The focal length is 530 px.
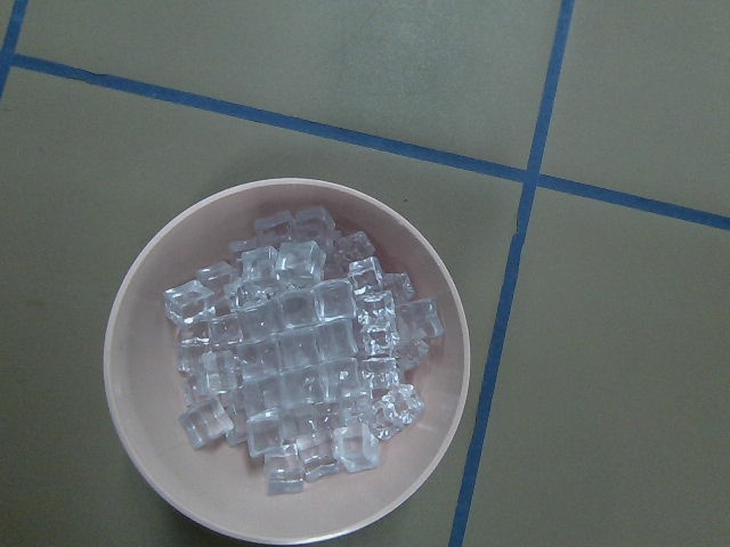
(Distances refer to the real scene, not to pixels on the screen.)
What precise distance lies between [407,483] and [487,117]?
0.268 metres

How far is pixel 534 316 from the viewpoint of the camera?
0.396m

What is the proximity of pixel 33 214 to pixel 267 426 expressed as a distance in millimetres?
235

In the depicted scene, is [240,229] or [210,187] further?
[210,187]

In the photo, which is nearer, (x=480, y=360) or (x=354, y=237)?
(x=354, y=237)

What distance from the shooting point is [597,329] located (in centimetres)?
39.8

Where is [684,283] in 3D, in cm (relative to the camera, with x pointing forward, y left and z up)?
(40.2, -24.3, -0.9)

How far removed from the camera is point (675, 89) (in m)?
0.409

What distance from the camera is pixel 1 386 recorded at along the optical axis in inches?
14.87

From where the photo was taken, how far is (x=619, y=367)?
397mm

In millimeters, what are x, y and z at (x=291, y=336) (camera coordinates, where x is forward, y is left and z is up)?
(330, 47, -41)

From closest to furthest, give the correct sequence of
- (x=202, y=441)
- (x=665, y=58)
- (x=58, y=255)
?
(x=202, y=441)
(x=58, y=255)
(x=665, y=58)

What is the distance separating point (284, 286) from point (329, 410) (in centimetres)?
8.4

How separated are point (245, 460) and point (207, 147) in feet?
0.739

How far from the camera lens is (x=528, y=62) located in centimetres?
40.6

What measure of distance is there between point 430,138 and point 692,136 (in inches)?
8.05

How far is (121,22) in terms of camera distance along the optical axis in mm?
395

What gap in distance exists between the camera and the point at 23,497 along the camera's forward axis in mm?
374

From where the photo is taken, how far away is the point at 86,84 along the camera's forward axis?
0.392 m

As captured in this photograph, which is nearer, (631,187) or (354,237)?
(354,237)

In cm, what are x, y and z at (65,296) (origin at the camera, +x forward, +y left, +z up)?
(38.3, 21.9, -1.8)

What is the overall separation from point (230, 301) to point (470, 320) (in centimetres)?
17.4

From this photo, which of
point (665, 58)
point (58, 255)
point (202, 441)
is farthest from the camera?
point (665, 58)
